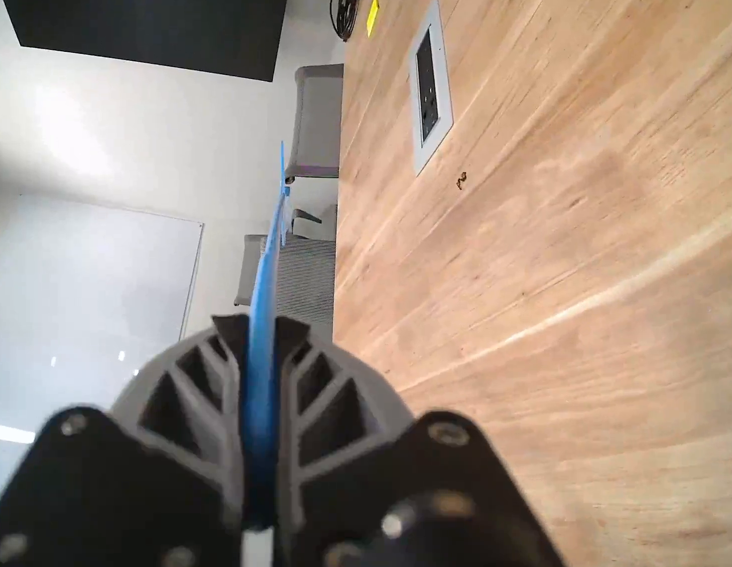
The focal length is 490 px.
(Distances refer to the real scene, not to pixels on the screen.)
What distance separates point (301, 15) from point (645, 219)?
1.526 meters

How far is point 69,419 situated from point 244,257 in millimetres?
2796

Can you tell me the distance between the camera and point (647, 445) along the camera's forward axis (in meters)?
0.273

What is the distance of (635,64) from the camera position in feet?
0.982

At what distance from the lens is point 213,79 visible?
5.773 ft

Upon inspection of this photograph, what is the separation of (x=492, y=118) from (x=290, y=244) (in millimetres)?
878

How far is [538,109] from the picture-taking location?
0.407m

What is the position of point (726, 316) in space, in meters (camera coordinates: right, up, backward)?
(0.172, -0.019, -0.234)

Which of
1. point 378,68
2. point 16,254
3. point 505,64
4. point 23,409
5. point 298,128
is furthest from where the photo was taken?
point 16,254

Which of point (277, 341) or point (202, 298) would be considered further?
point (202, 298)

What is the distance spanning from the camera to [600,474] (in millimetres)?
303

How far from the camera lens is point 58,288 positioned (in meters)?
2.502

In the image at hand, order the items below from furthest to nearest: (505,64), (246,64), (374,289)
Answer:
1. (246,64)
2. (374,289)
3. (505,64)

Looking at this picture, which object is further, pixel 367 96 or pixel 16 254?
pixel 16 254

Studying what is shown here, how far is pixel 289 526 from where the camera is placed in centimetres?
6.7

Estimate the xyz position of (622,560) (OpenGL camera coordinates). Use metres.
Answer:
(0.143, -0.153, -0.272)

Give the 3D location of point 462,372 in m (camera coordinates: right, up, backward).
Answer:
(0.092, -0.084, -0.488)

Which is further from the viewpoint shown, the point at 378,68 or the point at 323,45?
the point at 323,45

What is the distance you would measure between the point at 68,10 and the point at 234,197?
4.673ft

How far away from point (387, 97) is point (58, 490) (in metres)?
0.896

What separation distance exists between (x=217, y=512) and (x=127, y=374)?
108.44 inches

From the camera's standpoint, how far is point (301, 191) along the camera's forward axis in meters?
2.581

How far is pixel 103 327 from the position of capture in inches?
99.17
